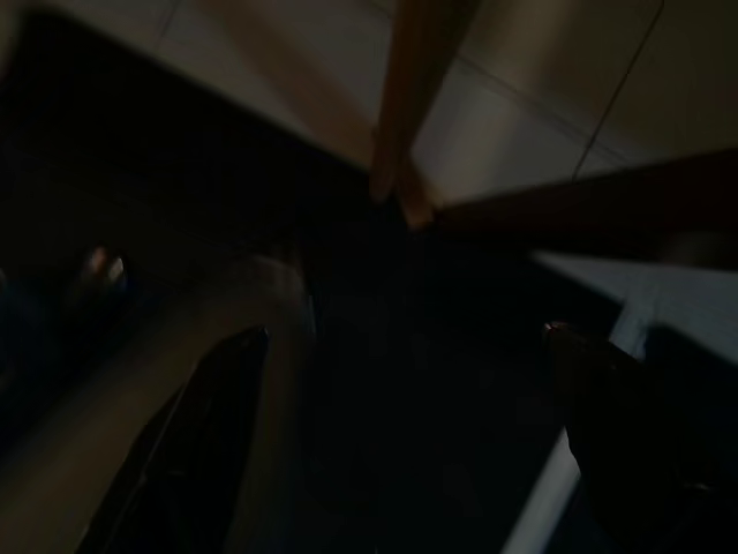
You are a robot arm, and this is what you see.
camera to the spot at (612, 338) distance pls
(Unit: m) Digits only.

0.716

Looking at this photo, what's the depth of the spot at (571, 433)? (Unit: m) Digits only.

0.099

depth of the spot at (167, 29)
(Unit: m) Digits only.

0.607

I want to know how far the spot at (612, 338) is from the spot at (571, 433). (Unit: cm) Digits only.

70.6

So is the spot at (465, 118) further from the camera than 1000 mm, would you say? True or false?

False.

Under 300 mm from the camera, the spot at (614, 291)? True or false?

False.

